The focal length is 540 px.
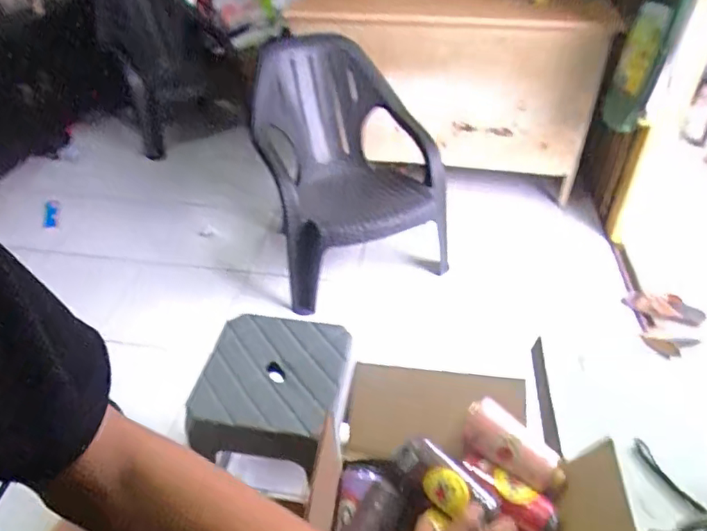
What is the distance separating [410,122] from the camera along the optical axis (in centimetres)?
177.9

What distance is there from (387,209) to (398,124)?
0.958ft

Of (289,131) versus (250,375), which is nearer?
(250,375)

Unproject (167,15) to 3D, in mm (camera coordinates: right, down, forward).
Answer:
(-799, -1073, 2311)

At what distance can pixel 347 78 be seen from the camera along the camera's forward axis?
1.64 metres

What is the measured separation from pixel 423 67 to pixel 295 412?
129.7 cm

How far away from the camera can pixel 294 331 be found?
1.06 meters

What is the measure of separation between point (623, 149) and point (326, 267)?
3.685 ft

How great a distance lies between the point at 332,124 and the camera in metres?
1.79

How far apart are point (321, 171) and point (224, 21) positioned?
1.00 meters

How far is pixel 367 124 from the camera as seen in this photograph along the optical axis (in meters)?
2.01

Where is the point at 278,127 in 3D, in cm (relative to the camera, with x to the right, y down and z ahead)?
(-24.0, -43.9, 171.2)

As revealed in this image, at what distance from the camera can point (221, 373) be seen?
1.01m

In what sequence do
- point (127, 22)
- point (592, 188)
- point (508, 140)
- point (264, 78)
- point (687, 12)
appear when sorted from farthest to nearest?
1. point (127, 22)
2. point (592, 188)
3. point (508, 140)
4. point (264, 78)
5. point (687, 12)

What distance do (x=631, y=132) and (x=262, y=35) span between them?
57.44 inches

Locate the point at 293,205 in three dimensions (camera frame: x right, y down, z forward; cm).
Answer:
(-17.9, -17.9, 160.2)

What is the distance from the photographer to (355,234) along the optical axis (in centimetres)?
157.2

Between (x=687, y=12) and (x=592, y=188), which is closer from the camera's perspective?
(x=687, y=12)

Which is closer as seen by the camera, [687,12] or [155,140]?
[687,12]

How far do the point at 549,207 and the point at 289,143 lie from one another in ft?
3.27

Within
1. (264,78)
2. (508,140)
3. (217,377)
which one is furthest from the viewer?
(508,140)

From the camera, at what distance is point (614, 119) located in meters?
1.66

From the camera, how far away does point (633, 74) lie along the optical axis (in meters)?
1.56
